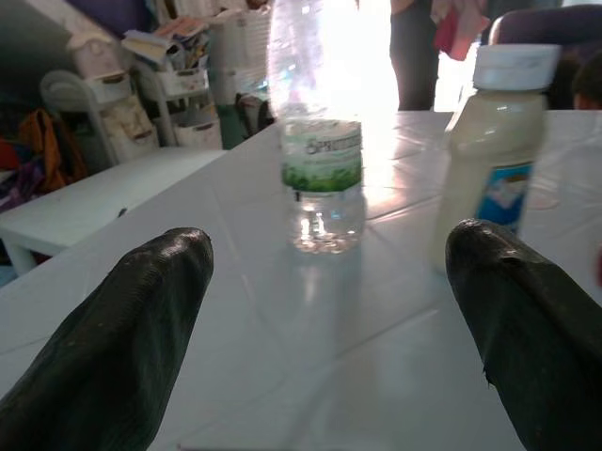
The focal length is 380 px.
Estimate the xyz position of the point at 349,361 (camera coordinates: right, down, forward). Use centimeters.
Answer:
(2.4, 7.2, 20.1)

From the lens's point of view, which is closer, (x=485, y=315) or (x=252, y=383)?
(x=485, y=315)

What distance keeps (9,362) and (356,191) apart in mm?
238

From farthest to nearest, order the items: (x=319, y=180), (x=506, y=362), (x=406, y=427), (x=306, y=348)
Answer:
(x=319, y=180), (x=306, y=348), (x=406, y=427), (x=506, y=362)

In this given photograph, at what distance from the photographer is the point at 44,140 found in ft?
4.11

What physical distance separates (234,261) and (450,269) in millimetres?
215

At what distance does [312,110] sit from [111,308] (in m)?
0.21

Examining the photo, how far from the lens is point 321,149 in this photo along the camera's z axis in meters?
0.26

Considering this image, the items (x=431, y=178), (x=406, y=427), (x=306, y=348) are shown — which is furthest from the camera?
(x=431, y=178)

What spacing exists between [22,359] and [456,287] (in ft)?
0.78

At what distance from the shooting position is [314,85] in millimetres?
243

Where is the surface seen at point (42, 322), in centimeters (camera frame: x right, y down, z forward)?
(-16.6, 6.2, 24.1)

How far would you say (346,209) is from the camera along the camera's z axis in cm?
28.3

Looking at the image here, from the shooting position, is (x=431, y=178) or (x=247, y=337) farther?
(x=431, y=178)

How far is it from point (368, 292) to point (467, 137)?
0.11m

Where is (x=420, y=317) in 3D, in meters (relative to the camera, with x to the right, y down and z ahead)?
(0.070, 0.055, 0.227)

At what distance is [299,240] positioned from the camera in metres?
0.29

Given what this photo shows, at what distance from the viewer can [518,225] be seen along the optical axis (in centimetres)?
24.1

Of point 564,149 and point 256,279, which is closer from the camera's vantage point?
point 256,279

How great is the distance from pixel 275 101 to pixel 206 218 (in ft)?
0.49

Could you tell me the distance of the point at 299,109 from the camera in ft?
0.81

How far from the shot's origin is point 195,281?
0.299 ft

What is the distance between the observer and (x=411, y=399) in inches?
7.01
